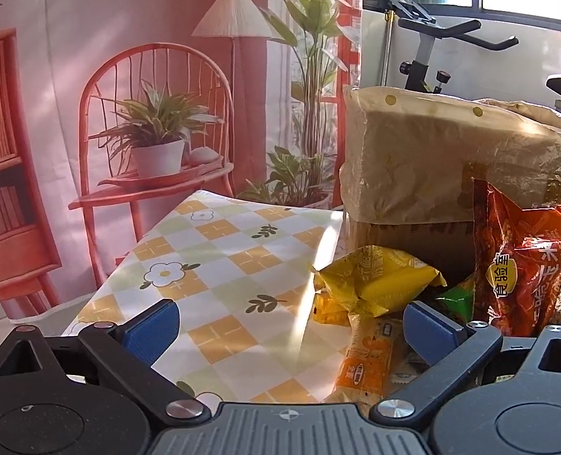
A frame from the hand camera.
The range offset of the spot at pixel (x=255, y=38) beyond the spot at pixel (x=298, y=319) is forty-seven centimetres.
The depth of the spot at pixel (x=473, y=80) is one hundred twenty-five centimetres.
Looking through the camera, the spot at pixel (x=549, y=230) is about twenty-one centimetres away.
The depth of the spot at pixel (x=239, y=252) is fifty centimetres.
